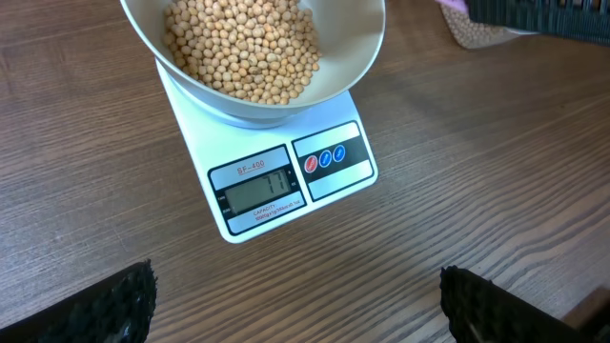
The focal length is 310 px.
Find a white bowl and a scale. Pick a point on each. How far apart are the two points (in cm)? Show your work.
White bowl: at (348, 19), depth ~ 24.4 cm
Scale: at (278, 167), depth ~ 25.8 cm
Gap in the image plane ~ 13.0 cm
Depth gap = 25.8 - 24.4 = 1.4 cm
Total distance = sqrt(gap in the image plane**2 + depth gap**2) = sqrt(13.0**2 + 1.4**2) = 13.1 cm
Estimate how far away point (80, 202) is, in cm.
22.6
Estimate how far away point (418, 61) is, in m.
0.352
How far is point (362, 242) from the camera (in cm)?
28.9
